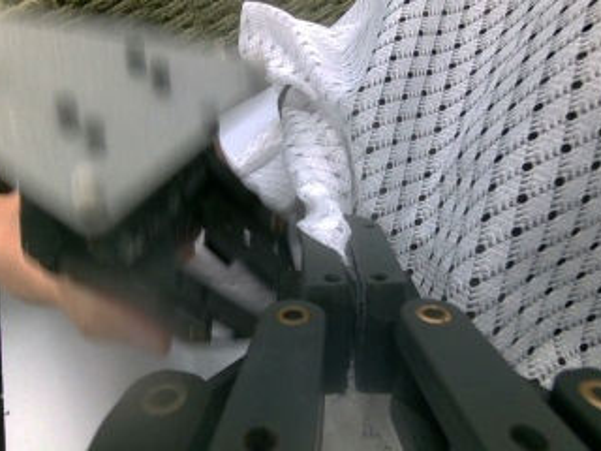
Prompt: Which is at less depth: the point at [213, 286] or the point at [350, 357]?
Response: The point at [350, 357].

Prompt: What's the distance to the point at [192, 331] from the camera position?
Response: About 14.6 centimetres.

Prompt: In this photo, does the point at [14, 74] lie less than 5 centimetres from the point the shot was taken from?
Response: No.

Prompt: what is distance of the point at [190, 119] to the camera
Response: About 9.5 centimetres.

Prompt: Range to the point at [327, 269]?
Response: About 9.0 centimetres.

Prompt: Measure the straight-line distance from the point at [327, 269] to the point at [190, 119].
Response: About 4.7 centimetres.

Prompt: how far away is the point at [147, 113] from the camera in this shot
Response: About 9.0 centimetres.

